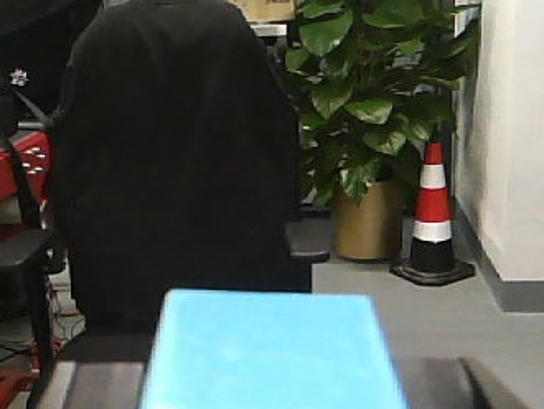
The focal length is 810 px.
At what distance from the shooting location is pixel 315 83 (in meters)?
2.95

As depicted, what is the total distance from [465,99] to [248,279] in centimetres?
170.0

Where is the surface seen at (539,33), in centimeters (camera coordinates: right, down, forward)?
(78.5, -50.1, 241.8)

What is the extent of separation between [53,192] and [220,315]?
69.86 inches

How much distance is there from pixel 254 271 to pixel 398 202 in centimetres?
141.3

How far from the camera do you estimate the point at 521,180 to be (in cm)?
253.2

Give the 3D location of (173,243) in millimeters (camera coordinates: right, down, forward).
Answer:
(-214, 85, 1787)

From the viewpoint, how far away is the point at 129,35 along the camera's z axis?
5.835ft

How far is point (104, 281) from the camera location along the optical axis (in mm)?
1791

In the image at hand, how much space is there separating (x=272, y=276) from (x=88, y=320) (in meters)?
0.42

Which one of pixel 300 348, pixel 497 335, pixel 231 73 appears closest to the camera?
pixel 300 348

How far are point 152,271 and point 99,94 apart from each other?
15.79 inches

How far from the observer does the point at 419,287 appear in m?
2.90

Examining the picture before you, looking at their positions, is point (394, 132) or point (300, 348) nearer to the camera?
point (300, 348)

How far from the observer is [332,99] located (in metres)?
2.86

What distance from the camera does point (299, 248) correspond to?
1522 mm

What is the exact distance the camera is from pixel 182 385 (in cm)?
8.4

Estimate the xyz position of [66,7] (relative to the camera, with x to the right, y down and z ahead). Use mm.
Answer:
(-542, -521, 2160)

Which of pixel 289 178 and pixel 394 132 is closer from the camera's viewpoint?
pixel 289 178

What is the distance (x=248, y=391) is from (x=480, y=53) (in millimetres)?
2944

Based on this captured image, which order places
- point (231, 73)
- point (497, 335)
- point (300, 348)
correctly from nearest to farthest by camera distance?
point (300, 348)
point (231, 73)
point (497, 335)

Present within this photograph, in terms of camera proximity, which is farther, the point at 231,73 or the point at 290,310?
the point at 231,73

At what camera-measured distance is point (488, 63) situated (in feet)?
9.06
